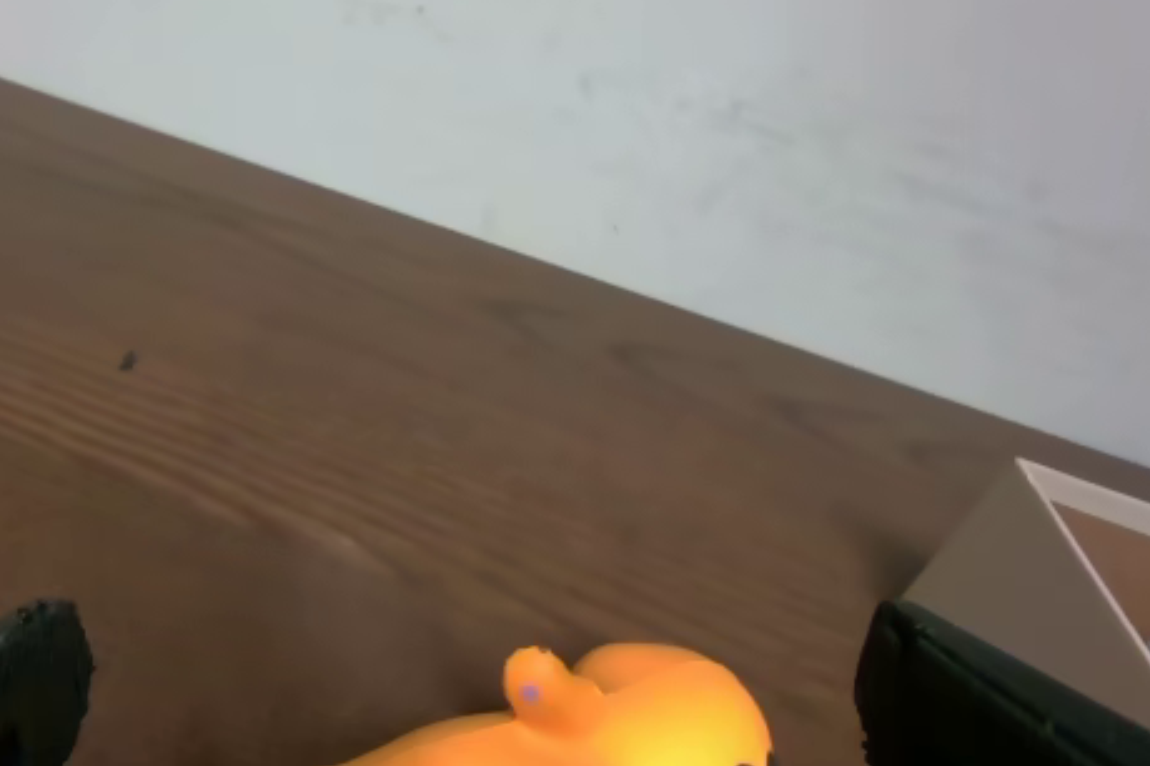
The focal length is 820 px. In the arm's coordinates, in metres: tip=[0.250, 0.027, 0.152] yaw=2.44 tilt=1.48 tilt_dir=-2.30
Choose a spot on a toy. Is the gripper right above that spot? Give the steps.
Toy: pixel (640, 732)
Spot straight below the gripper: below the picture
Offset right in the picture ≈ 0.078 m
Offset up in the picture ≈ 0.066 m
Picture right, in the arm's axes = (cos(yaw), sin(yaw)) = (cos(2.44), sin(2.44)) = (-0.764, 0.645)
Picture up, in the arm's axes = (-sin(yaw), cos(yaw)) = (-0.645, -0.764)
Move = offset right × picture right + offset up × picture up = 0.078 × (-0.764, 0.645) + 0.066 × (-0.645, -0.764) = (-0.102, 0.000) m
New position = tip + move = (0.250, 0.027) + (-0.102, 0.000) = (0.148, 0.027) m
Length of the move = √((-0.102)² + 0.000²) = 0.102 m
Lined up (within 0.02 m)? 0.102 ≥ 0.02, so no
